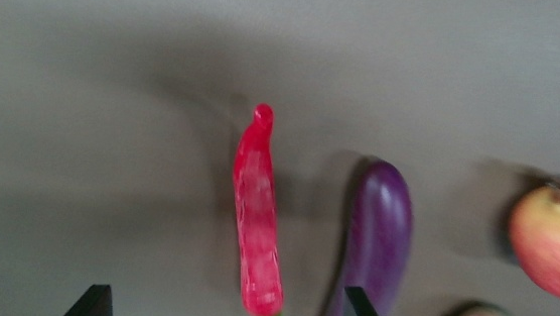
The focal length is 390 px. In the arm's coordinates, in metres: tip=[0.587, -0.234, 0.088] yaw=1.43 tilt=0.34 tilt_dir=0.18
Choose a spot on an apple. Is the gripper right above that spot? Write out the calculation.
Apple: pixel (544, 238)
Where the gripper would land: (219, 182)
Gap right in the image: about 0.209 m
Gap up in the image: about -0.038 m
Image right, in the arm's axes = (cos(yaw), sin(yaw)) = (cos(1.43), sin(1.43)) = (0.140, 0.990)
Image up, in the arm's axes = (-sin(yaw), cos(yaw)) = (-0.990, 0.140)
Move = gap right * image right + gap up * image up = 0.209 * (0.140, 0.990) + (-0.038) * (-0.990, 0.140) = (0.067, 0.202) m
New position = tip + move = (0.587, -0.234) + (0.067, 0.202) = (0.654, -0.032) m
Distance to move = sqrt(0.067^2 + 0.202^2) = 0.213 m
Lined up (within 0.02 m)? 0.213 >= 0.02, so no
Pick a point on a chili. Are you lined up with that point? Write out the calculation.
Chili: pixel (259, 218)
Where the gripper would land: (219, 182)
Gap right in the image: about 0.023 m
Gap up in the image: about -0.014 m
Image right, in the arm's axes = (cos(yaw), sin(yaw)) = (cos(1.43), sin(1.43)) = (0.140, 0.990)
Image up, in the arm's axes = (-sin(yaw), cos(yaw)) = (-0.990, 0.140)
Move = gap right * image right + gap up * image up = 0.023 * (0.140, 0.990) + (-0.014) * (-0.990, 0.140) = (0.017, 0.021) m
New position = tip + move = (0.587, -0.234) + (0.017, 0.021) = (0.604, -0.213) m
Distance to move = sqrt(0.017^2 + 0.021^2) = 0.027 m
Lined up (within 0.02 m)? 0.027 >= 0.02, so no
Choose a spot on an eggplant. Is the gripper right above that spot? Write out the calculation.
Eggplant: pixel (371, 264)
Where the gripper would land: (219, 182)
Gap right in the image: about 0.095 m
Gap up in the image: about -0.051 m
Image right, in the arm's axes = (cos(yaw), sin(yaw)) = (cos(1.43), sin(1.43)) = (0.140, 0.990)
Image up, in the arm's axes = (-sin(yaw), cos(yaw)) = (-0.990, 0.140)
Move = gap right * image right + gap up * image up = 0.095 * (0.140, 0.990) + (-0.051) * (-0.990, 0.140) = (0.064, 0.087) m
New position = tip + move = (0.587, -0.234) + (0.064, 0.087) = (0.651, -0.147) m
Distance to move = sqrt(0.064^2 + 0.087^2) = 0.108 m
Lined up (within 0.02 m)? 0.108 >= 0.02, so no
